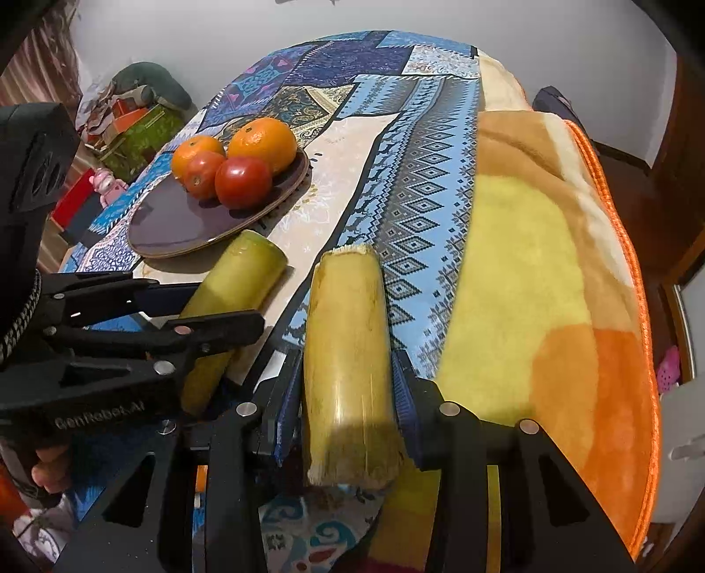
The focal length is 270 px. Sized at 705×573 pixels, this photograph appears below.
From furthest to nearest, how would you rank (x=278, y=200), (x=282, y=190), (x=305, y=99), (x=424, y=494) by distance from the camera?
(x=305, y=99)
(x=282, y=190)
(x=278, y=200)
(x=424, y=494)

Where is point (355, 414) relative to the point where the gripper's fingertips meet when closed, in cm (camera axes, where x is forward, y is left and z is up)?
(-4.1, -0.3, -0.6)

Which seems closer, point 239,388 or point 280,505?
point 280,505

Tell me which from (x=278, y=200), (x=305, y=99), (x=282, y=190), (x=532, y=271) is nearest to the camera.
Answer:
(x=532, y=271)

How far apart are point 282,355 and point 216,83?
1.684 meters

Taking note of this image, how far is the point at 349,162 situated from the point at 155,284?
6.89 inches

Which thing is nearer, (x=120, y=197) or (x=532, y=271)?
(x=532, y=271)

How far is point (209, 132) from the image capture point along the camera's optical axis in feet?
1.342

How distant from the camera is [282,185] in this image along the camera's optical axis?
0.217 metres

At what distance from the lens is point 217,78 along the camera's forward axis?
1048mm

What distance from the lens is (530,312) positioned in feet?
0.375

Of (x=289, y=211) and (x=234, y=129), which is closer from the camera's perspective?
(x=289, y=211)

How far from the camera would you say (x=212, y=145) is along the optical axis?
234mm

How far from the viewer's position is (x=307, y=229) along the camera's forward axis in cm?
18.4

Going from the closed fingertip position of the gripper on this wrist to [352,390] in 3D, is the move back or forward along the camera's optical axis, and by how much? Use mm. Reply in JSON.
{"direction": "back", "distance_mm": 36}

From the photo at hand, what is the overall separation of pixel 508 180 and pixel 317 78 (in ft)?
1.271

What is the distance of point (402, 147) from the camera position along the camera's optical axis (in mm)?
189

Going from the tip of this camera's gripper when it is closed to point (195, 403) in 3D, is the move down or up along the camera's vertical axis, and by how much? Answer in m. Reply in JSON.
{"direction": "down", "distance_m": 0.019}

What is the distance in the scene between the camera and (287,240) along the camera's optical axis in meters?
0.183

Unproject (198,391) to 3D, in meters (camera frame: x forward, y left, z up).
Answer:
(0.114, 0.071, -0.048)

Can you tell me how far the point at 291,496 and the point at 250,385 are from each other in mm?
60

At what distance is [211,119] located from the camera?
0.436 m

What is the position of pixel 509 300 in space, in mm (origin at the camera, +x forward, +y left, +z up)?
(120, -83, -4)

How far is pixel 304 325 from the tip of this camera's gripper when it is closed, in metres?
0.032

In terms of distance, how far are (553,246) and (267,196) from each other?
0.697 feet

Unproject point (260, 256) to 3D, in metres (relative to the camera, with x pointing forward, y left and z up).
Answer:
(0.145, 0.046, 0.020)

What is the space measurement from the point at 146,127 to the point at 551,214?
1736 mm
